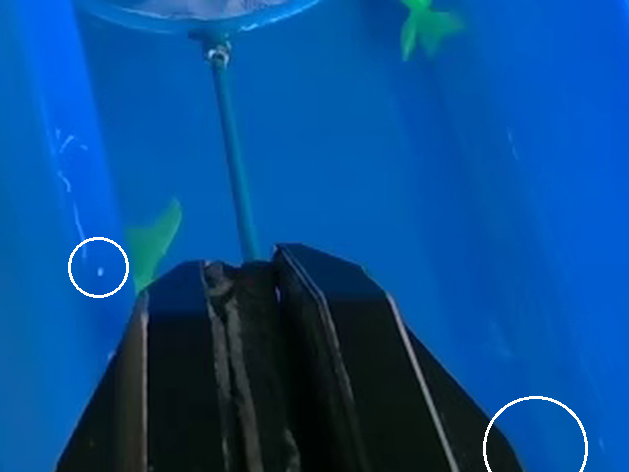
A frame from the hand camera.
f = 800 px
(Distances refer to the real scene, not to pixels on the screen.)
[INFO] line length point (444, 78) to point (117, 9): 13.5 cm
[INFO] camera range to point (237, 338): 7.3 cm
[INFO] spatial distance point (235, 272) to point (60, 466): 3.2 cm
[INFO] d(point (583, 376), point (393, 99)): 10.0 cm
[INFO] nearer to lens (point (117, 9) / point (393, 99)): point (117, 9)
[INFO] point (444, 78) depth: 26.9 cm
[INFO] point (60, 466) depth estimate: 5.9 cm
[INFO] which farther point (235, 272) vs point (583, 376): point (583, 376)
